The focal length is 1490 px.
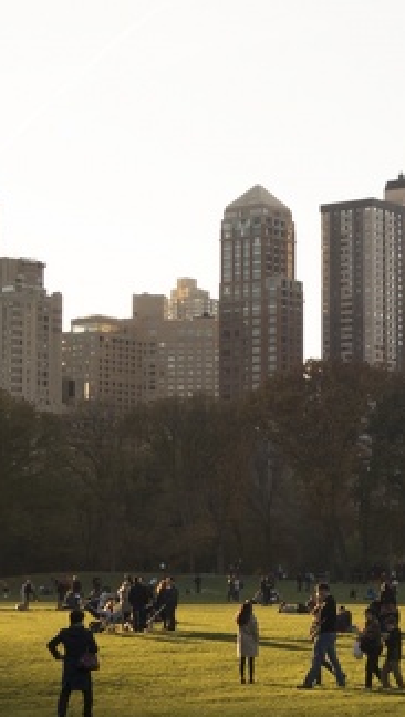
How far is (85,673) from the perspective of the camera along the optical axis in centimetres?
2380

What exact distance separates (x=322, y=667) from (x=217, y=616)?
27.0 metres

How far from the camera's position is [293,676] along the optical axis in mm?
31124

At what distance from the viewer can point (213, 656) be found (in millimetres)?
36584

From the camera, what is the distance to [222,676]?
31.3 m

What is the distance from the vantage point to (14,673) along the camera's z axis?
109ft

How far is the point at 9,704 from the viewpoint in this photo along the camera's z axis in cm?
2718

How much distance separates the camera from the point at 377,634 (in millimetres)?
27887

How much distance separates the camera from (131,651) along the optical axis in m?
38.3

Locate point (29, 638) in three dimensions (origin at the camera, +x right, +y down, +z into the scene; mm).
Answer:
(-5113, 8326, 43958)

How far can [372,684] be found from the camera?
92.8ft

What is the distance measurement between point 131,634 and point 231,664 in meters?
11.9

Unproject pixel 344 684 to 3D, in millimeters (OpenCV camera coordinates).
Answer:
(2695, 6232, 28193)

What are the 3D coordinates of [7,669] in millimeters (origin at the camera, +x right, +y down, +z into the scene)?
(-4494, 7201, 34230)
